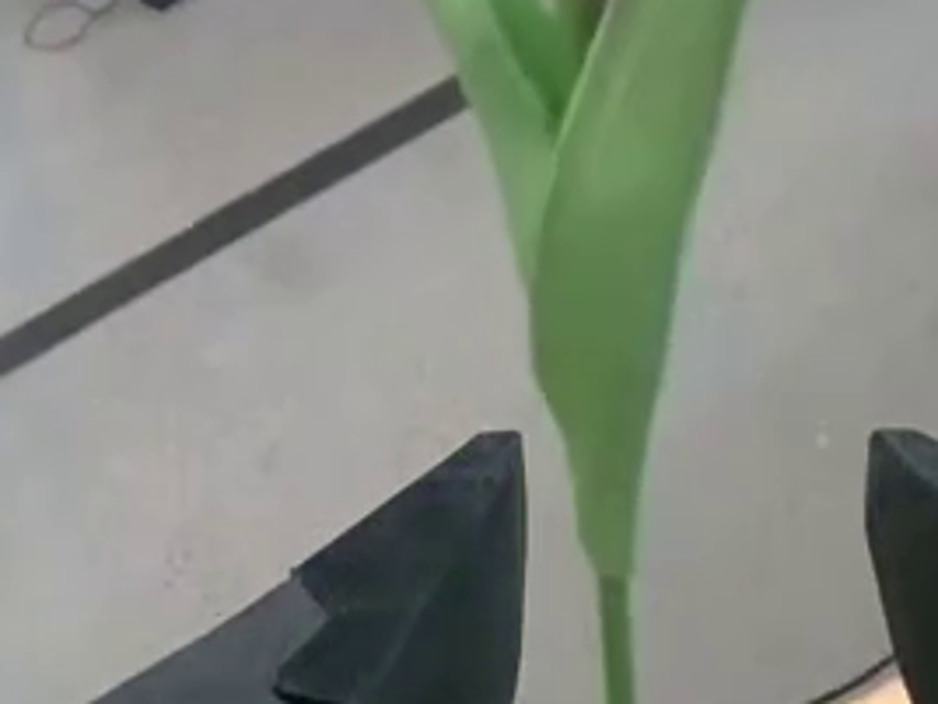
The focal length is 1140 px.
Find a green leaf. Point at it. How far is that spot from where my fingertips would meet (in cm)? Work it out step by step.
Where the fingertips would meet: pixel (699, 504), depth ≈ 11.0 cm
Green leaf: pixel (659, 64), depth ≈ 11.4 cm
Forward = object depth - fingertip depth = 11.4 - 11.0 = 0.4 cm
Right of the fingertips ≈ -0.4 cm
Down from the fingertips ≈ -4.3 cm
Straight-line distance = √(forward² + right² + down²) = √(0.4² + (-0.4)² + (-4.3)²) = 4.3 cm
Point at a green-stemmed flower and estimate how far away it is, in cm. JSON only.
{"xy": [589, 82], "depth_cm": 11.6}
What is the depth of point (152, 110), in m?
1.800
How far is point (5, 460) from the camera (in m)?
1.520
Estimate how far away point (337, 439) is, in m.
1.401
